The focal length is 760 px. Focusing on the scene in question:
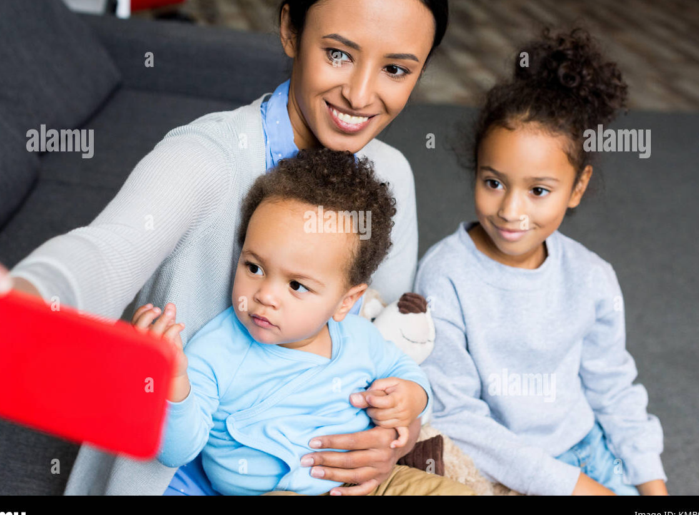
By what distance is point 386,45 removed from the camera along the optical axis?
903mm

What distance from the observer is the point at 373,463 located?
97 centimetres

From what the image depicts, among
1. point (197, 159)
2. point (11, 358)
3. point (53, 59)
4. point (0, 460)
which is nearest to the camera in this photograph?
point (11, 358)

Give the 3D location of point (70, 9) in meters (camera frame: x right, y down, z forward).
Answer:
(-0.82, -0.73, 2.22)

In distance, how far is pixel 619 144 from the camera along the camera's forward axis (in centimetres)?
363

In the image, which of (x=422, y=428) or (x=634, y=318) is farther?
(x=634, y=318)

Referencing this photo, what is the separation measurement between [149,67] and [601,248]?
164 centimetres

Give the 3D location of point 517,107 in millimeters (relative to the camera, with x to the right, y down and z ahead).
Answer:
(275, -244, 1242)

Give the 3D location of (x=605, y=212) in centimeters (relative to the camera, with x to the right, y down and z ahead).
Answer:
(98, -17, 293)

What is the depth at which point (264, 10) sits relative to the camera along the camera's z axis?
5015 millimetres

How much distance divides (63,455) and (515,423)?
0.73 meters

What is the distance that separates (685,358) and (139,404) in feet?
6.73

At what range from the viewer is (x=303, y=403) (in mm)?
953

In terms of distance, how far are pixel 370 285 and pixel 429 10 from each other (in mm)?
483

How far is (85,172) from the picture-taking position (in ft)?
5.91

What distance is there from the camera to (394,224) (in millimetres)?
1100

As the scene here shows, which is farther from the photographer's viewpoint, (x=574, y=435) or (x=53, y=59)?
(x=53, y=59)

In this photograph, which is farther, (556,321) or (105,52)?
(105,52)

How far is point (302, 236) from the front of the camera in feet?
2.96

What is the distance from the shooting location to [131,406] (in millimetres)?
431

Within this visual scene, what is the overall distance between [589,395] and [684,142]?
2.78 meters

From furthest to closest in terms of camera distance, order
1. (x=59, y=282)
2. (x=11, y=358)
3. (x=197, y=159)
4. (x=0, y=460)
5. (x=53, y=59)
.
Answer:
(x=53, y=59) → (x=0, y=460) → (x=197, y=159) → (x=59, y=282) → (x=11, y=358)

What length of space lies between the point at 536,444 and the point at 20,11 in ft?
5.34
